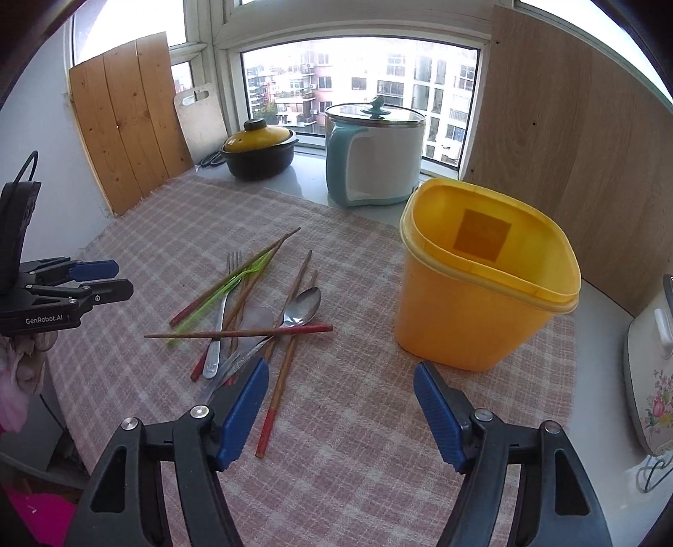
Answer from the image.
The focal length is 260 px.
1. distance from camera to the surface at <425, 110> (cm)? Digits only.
41.6
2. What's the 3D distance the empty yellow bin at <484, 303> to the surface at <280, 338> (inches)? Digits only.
8.0
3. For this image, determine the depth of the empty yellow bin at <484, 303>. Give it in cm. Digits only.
14.8
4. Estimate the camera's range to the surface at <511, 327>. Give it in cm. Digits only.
15.7
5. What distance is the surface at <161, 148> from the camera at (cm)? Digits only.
52.9
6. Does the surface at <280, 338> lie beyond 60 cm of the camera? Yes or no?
No.
